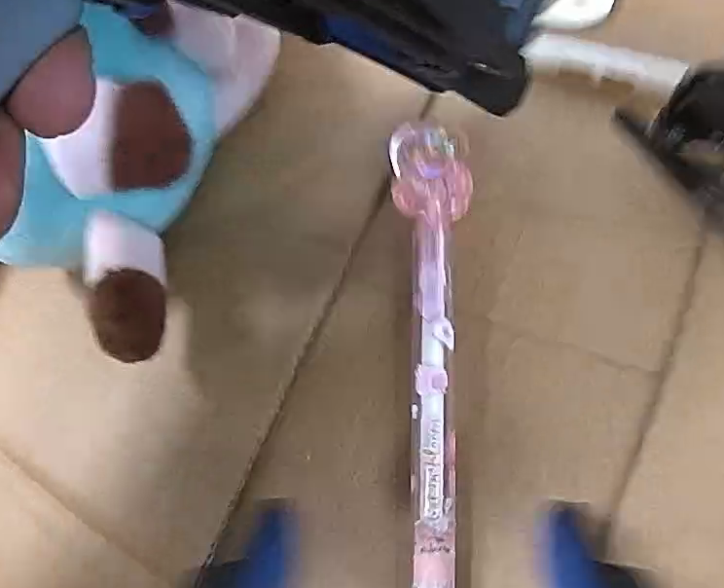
Next: depth of pixel <348, 290> minus depth of the pink pen at <436, 387>. [millimeters] No need to be exact. roughly 27 millimetres
Next: depth of pixel <73, 552> minus depth of pixel <402, 570>. [millimeters] No need to be exact. roughly 31 millimetres
Next: depth of pixel <81, 245> minus depth of pixel <597, 416>. [millimeters] No need to be exact. roughly 23 millimetres
Compute the depth of pixel <549, 485> in camera coordinates. [millimeters] No need to be exact. roughly 129 millimetres
distance from pixel <549, 485> to the pink pen at <436, 387> in millimeters? No need to be exact. roughly 36 millimetres
